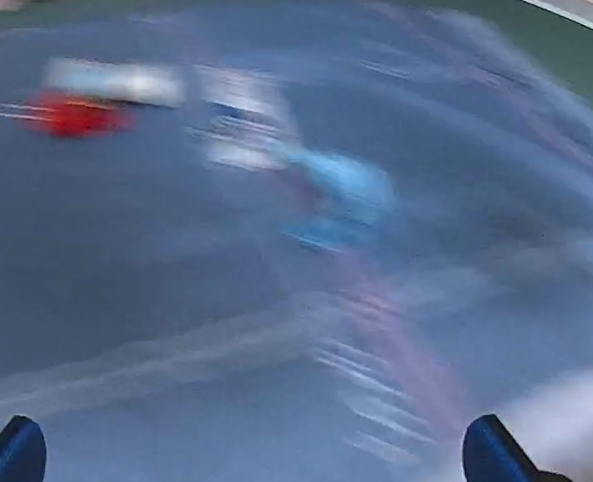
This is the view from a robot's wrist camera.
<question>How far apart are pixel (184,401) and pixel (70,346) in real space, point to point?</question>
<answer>7.3 cm</answer>
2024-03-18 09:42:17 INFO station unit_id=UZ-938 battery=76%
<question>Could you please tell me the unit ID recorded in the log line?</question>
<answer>The unit ID in the log line is UZ-938.</answer>
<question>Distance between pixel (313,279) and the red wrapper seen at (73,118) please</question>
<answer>24.0 cm</answer>
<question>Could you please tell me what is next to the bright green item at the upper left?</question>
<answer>The bright item at the upper left is actually red, not green, and a whitish item is next to it.</answer>
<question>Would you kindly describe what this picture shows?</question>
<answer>It is a motion-blurred view of a few red, whitish and light blue items on a blue surface with pale streaks, with two dark blue gripper tips at the bottom edge.</answer>
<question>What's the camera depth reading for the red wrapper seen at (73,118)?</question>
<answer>38.5 cm</answer>
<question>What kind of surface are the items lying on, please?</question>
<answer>A blue surface with pale streaks</answer>
